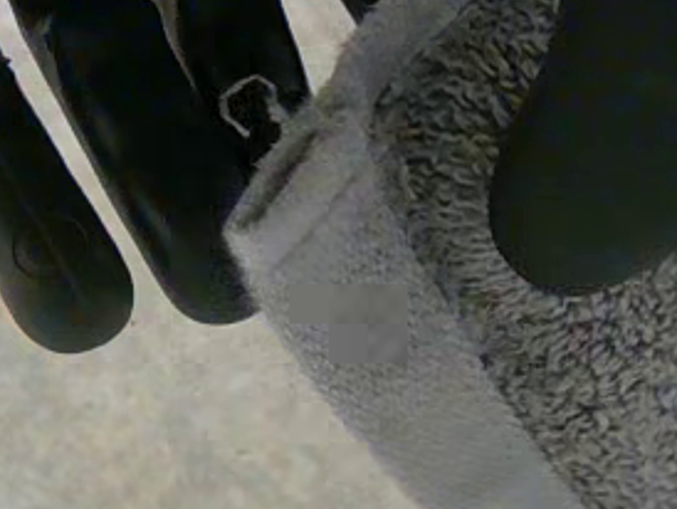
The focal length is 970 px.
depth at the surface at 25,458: 65.6 cm.
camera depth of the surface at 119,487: 66.6 cm.
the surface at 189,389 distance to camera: 67.7 cm.
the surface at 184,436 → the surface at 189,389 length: 3.3 cm.
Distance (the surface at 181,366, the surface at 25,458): 12.3 cm.
